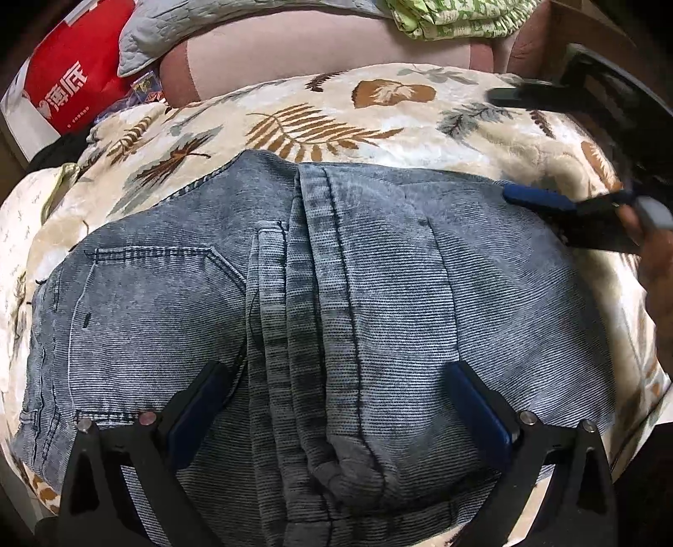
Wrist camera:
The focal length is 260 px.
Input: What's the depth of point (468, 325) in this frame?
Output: 113 mm
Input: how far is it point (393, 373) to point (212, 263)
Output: 118 mm
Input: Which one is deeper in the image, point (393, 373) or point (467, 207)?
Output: Point (467, 207)
